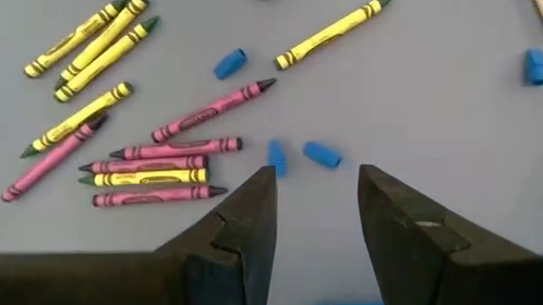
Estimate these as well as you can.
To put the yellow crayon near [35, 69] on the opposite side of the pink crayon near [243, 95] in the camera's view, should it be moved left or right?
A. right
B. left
A.
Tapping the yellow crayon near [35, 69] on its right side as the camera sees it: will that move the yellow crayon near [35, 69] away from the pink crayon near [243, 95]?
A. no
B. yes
B.
